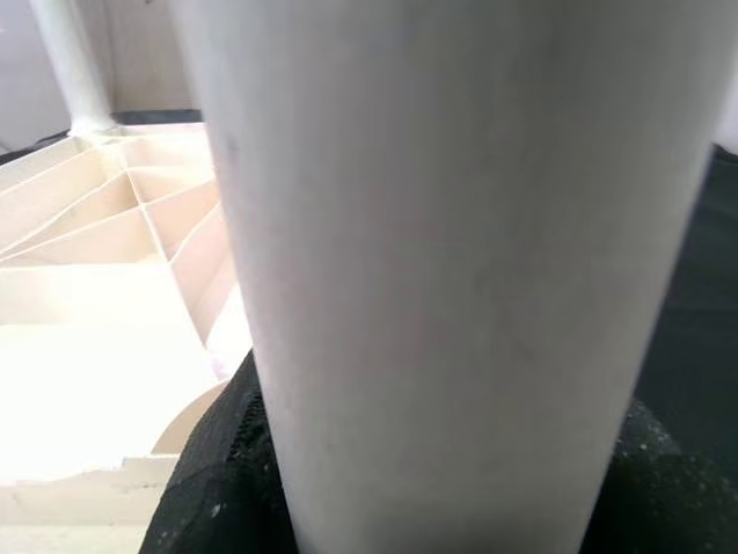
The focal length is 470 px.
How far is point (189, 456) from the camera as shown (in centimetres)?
6.2

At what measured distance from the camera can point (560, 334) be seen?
0.162 ft

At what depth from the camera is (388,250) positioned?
0.045m

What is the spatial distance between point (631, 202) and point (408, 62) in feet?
0.082

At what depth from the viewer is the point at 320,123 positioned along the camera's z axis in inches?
1.62

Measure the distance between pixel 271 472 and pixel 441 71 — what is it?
53 mm

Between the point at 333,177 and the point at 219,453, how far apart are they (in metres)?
0.040

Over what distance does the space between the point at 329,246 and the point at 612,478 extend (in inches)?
1.87

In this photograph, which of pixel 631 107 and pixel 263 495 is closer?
pixel 631 107

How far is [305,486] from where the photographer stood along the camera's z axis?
0.185 ft

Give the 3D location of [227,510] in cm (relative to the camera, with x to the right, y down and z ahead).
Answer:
(-1.7, 2.8, 5.6)

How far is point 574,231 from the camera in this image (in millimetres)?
44

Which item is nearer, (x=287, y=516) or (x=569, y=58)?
(x=569, y=58)

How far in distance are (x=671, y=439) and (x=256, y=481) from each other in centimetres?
5.5

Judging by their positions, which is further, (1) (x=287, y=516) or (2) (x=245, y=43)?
(1) (x=287, y=516)

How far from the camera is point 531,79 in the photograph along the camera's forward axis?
0.038 metres

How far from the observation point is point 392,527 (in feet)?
0.183

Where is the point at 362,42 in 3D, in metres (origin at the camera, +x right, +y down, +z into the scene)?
(-0.001, -0.019, 0.037)

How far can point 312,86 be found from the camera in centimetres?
4.0

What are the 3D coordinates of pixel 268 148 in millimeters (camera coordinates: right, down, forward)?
(-10, -12, 45)
